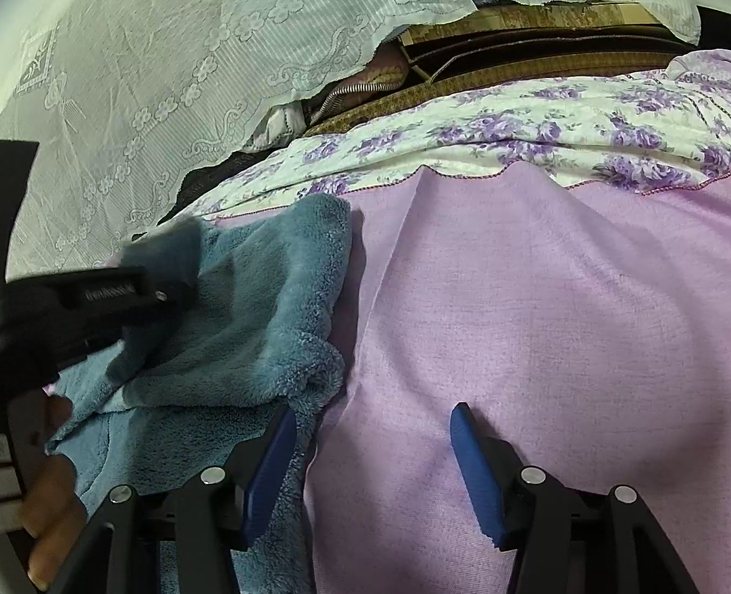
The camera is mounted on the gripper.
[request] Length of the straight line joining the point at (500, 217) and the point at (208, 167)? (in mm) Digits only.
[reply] 564
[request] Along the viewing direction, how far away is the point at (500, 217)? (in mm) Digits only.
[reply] 167
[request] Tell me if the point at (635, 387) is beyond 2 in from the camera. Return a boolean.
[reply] true
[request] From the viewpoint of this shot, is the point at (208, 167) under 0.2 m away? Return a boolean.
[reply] false
